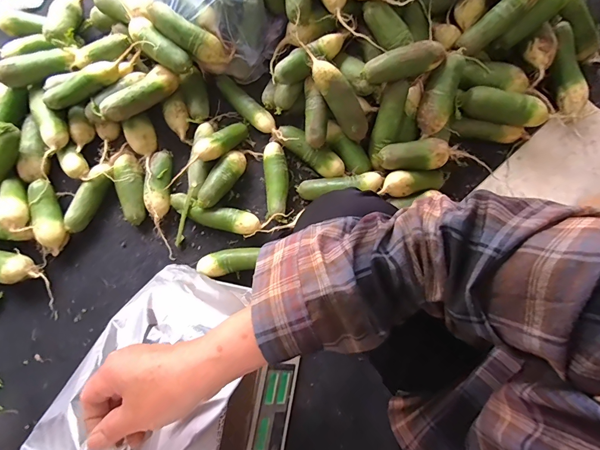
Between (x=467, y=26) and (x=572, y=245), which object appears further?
(x=467, y=26)

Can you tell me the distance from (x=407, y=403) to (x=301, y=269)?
0.814ft

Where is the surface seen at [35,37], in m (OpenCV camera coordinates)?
(-0.677, -0.480, 0.834)

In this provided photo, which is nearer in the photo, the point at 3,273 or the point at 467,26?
the point at 3,273

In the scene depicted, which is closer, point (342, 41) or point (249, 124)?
point (342, 41)

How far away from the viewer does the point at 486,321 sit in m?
0.219

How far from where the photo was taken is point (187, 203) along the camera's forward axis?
75.0cm

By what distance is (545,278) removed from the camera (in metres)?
0.190

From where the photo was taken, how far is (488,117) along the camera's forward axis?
0.756 metres

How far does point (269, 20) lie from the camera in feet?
2.507

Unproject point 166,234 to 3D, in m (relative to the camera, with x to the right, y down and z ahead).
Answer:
(-0.309, 0.022, 0.769)

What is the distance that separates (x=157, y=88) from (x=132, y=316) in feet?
1.811

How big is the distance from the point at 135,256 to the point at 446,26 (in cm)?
85.9

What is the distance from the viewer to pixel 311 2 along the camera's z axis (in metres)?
0.704

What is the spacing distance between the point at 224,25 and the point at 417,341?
713 mm

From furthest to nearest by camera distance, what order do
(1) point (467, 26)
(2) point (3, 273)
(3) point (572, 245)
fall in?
(1) point (467, 26) → (2) point (3, 273) → (3) point (572, 245)

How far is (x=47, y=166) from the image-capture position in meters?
0.738

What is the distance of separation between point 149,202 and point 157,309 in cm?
40.8

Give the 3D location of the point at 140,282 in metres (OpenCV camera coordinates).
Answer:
(-0.365, 0.131, 0.758)

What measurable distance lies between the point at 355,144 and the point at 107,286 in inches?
25.39

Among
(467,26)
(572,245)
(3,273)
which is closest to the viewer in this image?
(572,245)

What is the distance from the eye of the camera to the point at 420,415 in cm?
37.9

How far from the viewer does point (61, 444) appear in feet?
0.933
